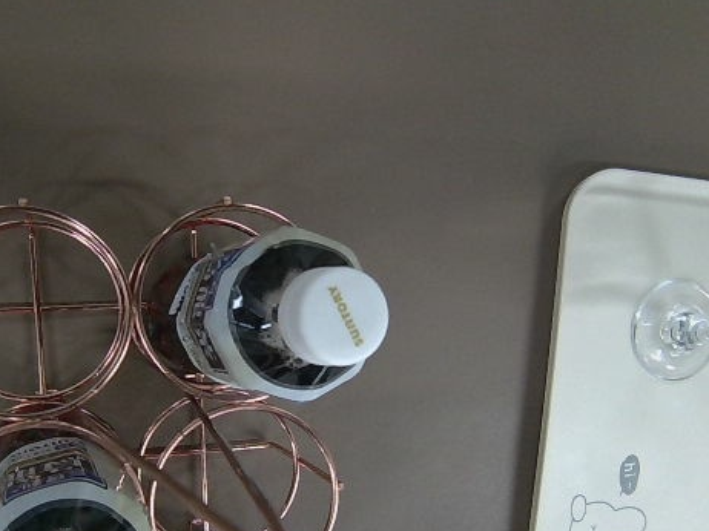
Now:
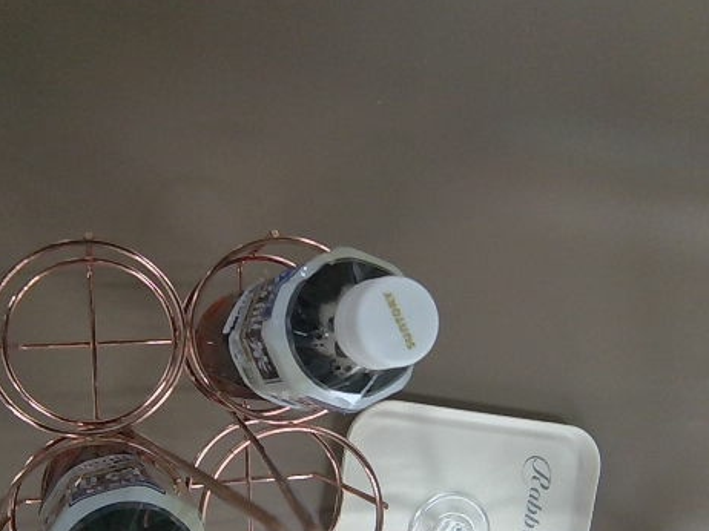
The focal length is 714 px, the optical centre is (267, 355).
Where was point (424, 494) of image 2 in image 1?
[647, 283]
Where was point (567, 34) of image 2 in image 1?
out of view
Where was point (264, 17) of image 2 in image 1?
out of view
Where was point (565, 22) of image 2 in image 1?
out of view
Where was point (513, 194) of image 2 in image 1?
out of view
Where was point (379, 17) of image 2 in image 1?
out of view
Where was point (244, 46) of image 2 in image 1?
out of view
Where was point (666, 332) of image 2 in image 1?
out of view
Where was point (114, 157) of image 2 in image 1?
out of view
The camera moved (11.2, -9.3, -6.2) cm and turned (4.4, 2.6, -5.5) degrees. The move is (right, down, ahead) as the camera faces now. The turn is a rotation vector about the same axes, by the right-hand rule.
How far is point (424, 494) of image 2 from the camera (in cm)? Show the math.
Same point in image 1: (647, 283)
Lens distortion: small
With the camera's turn undone = (647, 283) rotated by (-4.4, -2.6, 5.5) degrees = (608, 373)
Disparity in x = 608 - 424 = 184 px
Pixels from centre = 608 - 267 = 341 px
Depth = (focal length × move right - pixels from centre × move ahead) / disparity = (714 × 11.2 - 341 × (-6.2)) / 184 = (7996.8 - (-2114.2)) / 184 = 10111 / 184 = 55.0 cm
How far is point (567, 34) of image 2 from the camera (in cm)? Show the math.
Same point in image 1: out of view, so can't triangulate
Depth by eye ≈ 55.0 cm
